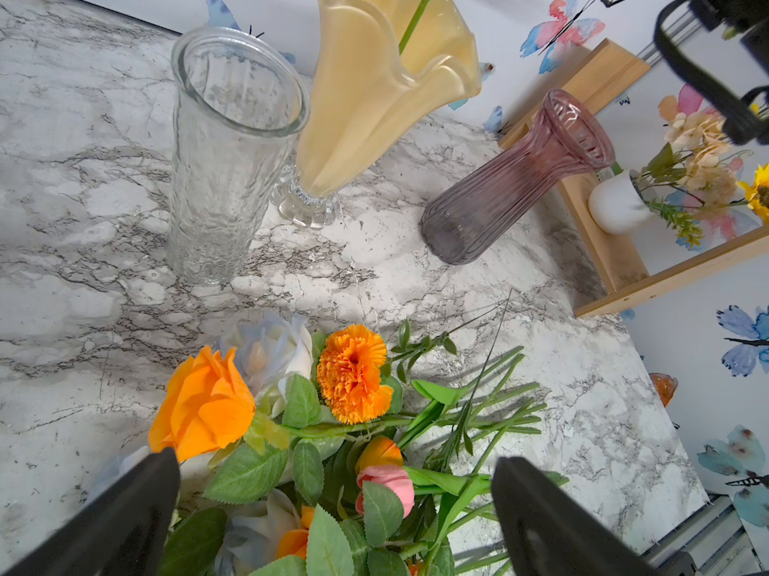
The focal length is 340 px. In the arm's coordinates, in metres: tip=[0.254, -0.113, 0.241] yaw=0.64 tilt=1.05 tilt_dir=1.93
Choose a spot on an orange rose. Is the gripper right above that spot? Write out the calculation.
Orange rose: pixel (206, 412)
Spot straight below the gripper: (234, 479)
Error right in the image ≈ -0.025 m
Error up in the image ≈ 0.031 m
Image right, in the arm's axes = (cos(yaw), sin(yaw)) = (cos(0.64), sin(0.64)) = (0.802, 0.597)
Image up, in the arm's axes = (-sin(yaw), cos(yaw)) = (-0.597, 0.802)
Move = error right × image right + error up × image up = -0.025 × (0.802, 0.597) + 0.031 × (-0.597, 0.802) = (-0.039, 0.010) m
New position = tip + move = (0.254, -0.113) + (-0.039, 0.010) = (0.215, -0.103) m
Distance to move = √((-0.039)² + 0.010²) = 0.040 m
Lined up (within 0.02 m)? 0.040 ≥ 0.02, so no
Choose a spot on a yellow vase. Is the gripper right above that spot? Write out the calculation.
Yellow vase: pixel (378, 87)
Spot straight below the gripper: (234, 479)
Error right in the image ≈ 0.043 m
Error up in the image ≈ 0.221 m
Image right, in the arm's axes = (cos(yaw), sin(yaw)) = (cos(0.64), sin(0.64)) = (0.802, 0.597)
Image up, in the arm's axes = (-sin(yaw), cos(yaw)) = (-0.597, 0.802)
Move = error right × image right + error up × image up = 0.043 × (0.802, 0.597) + 0.221 × (-0.597, 0.802) = (-0.097, 0.203) m
New position = tip + move = (0.254, -0.113) + (-0.097, 0.203) = (0.157, 0.090) m
Distance to move = √((-0.097)² + 0.203²) = 0.225 m
Lined up (within 0.02 m)? 0.225 ≥ 0.02, so no
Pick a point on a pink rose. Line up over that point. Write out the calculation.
Pink rose: pixel (388, 476)
Spot straight below the gripper: (234, 479)
Error right in the image ≈ 0.106 m
Error up in the image ≈ 0.002 m
Image right, in the arm's axes = (cos(yaw), sin(yaw)) = (cos(0.64), sin(0.64)) = (0.802, 0.597)
Image up, in the arm's axes = (-sin(yaw), cos(yaw)) = (-0.597, 0.802)
Move = error right × image right + error up × image up = 0.106 × (0.802, 0.597) + 0.002 × (-0.597, 0.802) = (0.084, 0.065) m
New position = tip + move = (0.254, -0.113) + (0.084, 0.065) = (0.338, -0.048) m
Distance to move = √(0.084² + 0.065²) = 0.106 m
Already lined up (within 0.02 m)? 0.106 ≥ 0.02, so no
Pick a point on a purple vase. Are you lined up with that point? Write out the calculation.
Purple vase: pixel (564, 147)
Spot straight below the gripper: (234, 479)
Error right in the image ≈ 0.251 m
Error up in the image ≈ 0.260 m
Image right, in the arm's axes = (cos(yaw), sin(yaw)) = (cos(0.64), sin(0.64)) = (0.802, 0.597)
Image up, in the arm's axes = (-sin(yaw), cos(yaw)) = (-0.597, 0.802)
Move = error right × image right + error up × image up = 0.251 × (0.802, 0.597) + 0.260 × (-0.597, 0.802) = (0.046, 0.358) m
New position = tip + move = (0.254, -0.113) + (0.046, 0.358) = (0.300, 0.245) m
Distance to move = √(0.046² + 0.358²) = 0.361 m
Lined up (within 0.02 m)? 0.361 ≥ 0.02, so no
